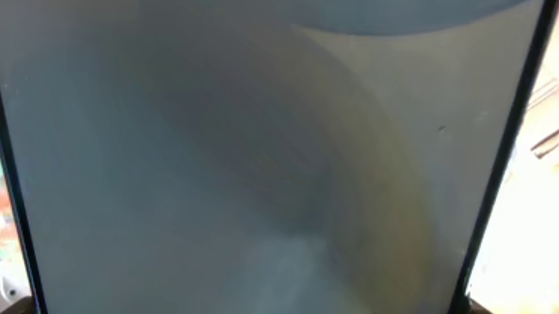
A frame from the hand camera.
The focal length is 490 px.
How far from the point at (471,283) is the point at (251,209) (meters)? Roughly is fine.
Answer: Roughly 0.04 m
How far into the scene is the point at (89,32), counting from the camera (meters)? Roughly is fine.
Answer: Roughly 0.06 m
The point at (472,233) — depth (meters)? Roughly is fine.
Answer: Roughly 0.08 m
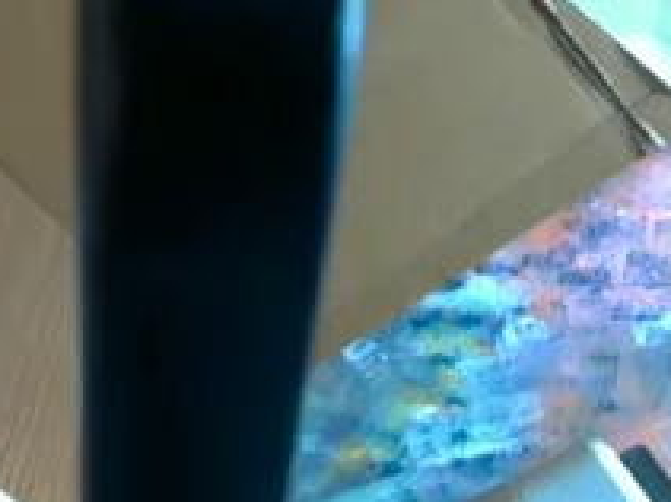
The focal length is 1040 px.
How far from the point at (621,500) is the point at (440,494) (meters)? Roughly is fine.
Answer: Roughly 1.05 m
How far into the scene is the point at (640,487), counting from the camera (meters)? Roughly is fine.
Answer: Roughly 0.15 m
The point at (484,182) — depth (meters)? Roughly is fine.
Answer: Roughly 0.97 m
